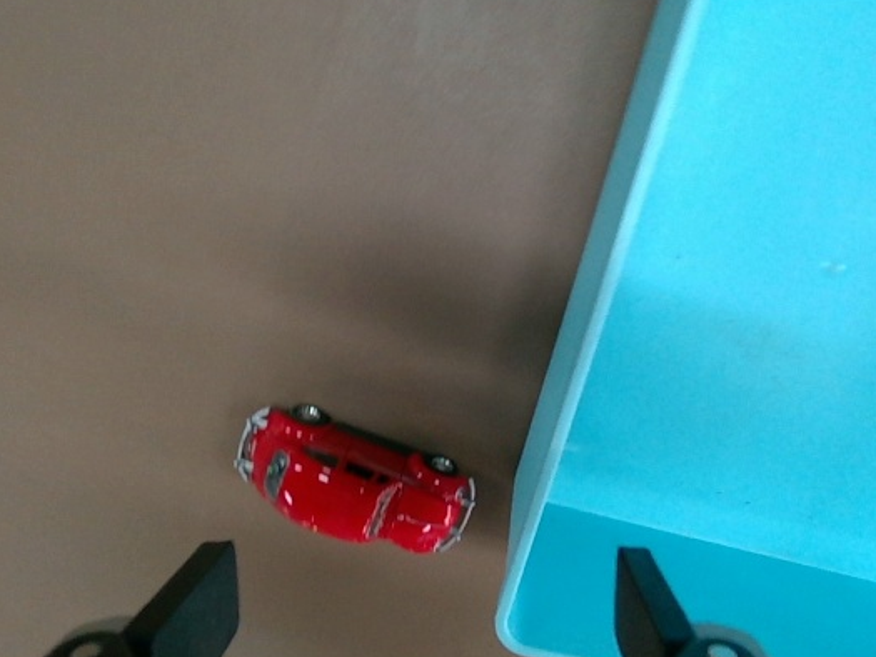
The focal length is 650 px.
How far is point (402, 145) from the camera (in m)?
0.29
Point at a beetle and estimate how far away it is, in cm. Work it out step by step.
Position in the image: (354, 486)
Edge pixels: (241, 440), (465, 527)
Span in pixels = sqrt((465 - 241)^2 + (527 - 440)^2) = 240 px
Real span ≈ 11.6 cm
Distance = focal length * real span / span in pixels = 650 * 11.6 / 240 = 31.4 cm
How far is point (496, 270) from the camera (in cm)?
30.0
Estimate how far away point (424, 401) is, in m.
0.32
